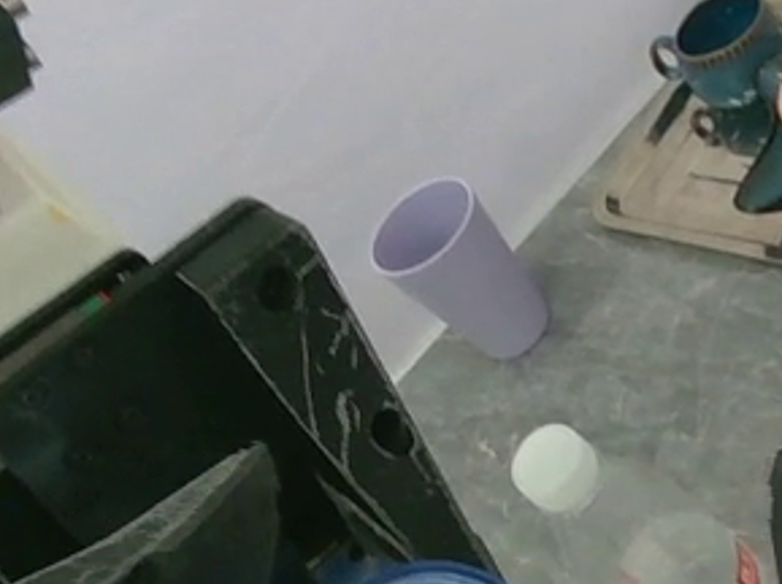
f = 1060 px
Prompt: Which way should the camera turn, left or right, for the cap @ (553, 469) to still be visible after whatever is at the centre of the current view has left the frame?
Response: right

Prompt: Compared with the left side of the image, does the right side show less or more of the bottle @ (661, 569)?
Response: more

